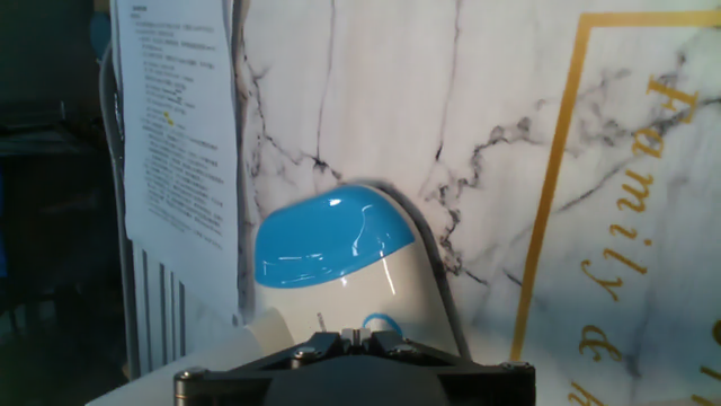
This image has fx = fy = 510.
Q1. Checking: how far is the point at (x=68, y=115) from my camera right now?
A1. 182.6 cm.

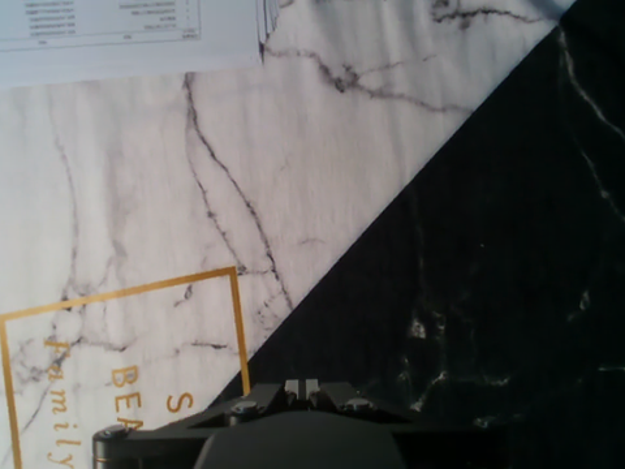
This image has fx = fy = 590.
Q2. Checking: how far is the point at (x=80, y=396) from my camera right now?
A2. 42.6 cm.

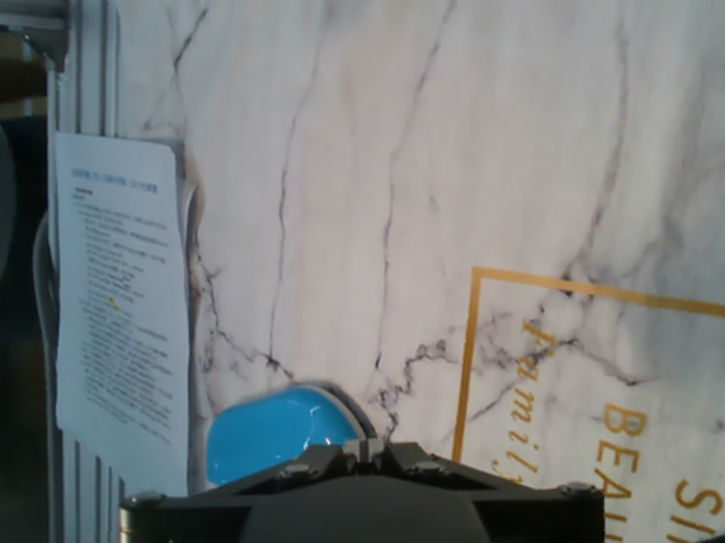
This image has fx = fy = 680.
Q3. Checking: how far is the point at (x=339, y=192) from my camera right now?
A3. 40.7 cm.

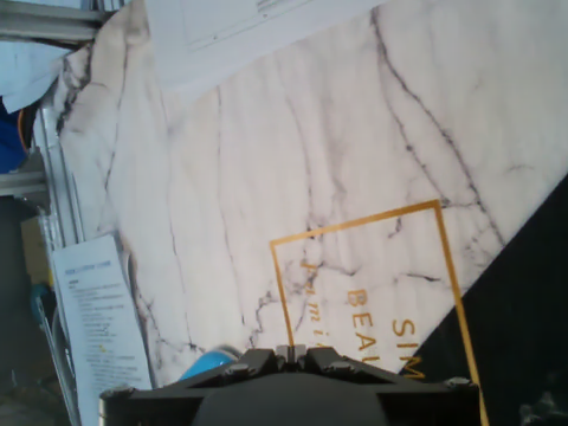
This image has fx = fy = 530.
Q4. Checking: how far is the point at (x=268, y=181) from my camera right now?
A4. 47.8 cm.

